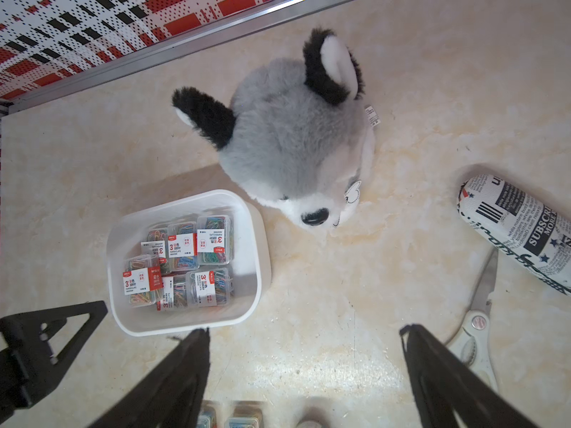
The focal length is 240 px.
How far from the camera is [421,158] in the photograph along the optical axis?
308mm

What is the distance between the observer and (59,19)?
44.5 centimetres

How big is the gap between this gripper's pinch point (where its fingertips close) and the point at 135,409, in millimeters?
56

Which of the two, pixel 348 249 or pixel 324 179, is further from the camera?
pixel 348 249

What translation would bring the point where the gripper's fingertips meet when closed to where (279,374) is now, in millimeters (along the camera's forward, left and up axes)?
(263, 16, -171)

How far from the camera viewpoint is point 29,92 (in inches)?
23.37

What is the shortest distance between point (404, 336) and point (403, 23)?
404mm

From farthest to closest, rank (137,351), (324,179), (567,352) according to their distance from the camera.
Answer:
(137,351)
(567,352)
(324,179)

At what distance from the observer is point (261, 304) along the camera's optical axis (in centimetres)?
37.4

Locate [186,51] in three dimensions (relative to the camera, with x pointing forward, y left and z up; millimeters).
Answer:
(458, 181, 282)

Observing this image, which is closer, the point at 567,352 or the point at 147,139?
the point at 567,352

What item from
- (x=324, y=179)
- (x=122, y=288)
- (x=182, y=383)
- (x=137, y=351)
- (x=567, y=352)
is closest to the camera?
(x=182, y=383)

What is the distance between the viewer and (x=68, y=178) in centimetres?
52.6

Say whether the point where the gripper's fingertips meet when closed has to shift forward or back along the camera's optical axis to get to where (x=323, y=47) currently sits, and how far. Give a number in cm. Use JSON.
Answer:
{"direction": "forward", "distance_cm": 2.9}

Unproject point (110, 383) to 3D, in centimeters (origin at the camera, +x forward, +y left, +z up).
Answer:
(46.1, 30.9, -28.2)

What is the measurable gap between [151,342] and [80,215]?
279 millimetres

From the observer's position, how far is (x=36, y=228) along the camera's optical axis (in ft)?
1.794

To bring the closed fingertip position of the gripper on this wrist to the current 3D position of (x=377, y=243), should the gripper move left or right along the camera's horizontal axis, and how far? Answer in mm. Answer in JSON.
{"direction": "right", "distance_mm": 120}

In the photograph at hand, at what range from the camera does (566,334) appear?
0.248 m

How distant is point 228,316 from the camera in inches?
12.87

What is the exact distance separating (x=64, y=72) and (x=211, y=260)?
54.1 centimetres

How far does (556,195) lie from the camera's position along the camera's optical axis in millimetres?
256

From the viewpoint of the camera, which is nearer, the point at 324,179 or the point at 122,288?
the point at 324,179

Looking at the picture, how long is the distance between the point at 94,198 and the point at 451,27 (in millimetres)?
659

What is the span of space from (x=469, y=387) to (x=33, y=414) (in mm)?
776

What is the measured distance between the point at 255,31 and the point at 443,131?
34.1 centimetres

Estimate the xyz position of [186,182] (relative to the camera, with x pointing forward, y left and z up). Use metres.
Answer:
(0.432, 0.170, 0.052)
